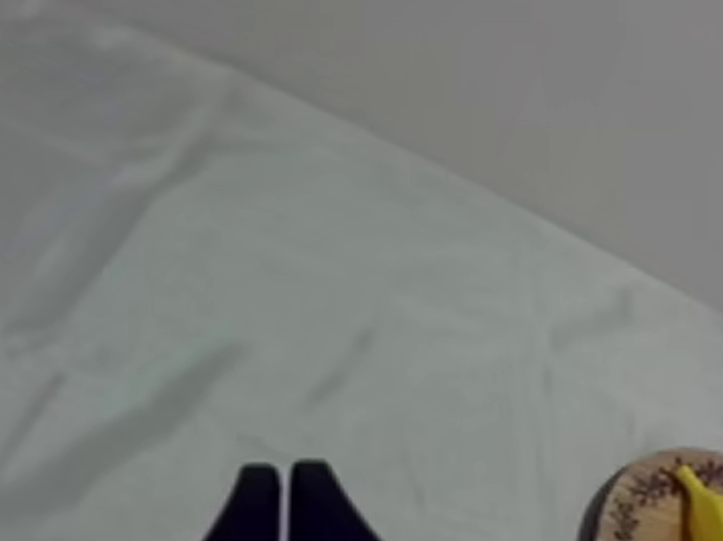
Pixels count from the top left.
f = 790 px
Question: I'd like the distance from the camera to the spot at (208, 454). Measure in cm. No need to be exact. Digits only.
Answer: 35

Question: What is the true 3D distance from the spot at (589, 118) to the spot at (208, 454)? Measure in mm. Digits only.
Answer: 462

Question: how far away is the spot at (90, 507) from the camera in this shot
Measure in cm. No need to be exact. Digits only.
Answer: 31

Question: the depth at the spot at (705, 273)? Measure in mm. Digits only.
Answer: 709

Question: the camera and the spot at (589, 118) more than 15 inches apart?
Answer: Yes.

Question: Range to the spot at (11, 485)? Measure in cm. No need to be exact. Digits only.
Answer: 30

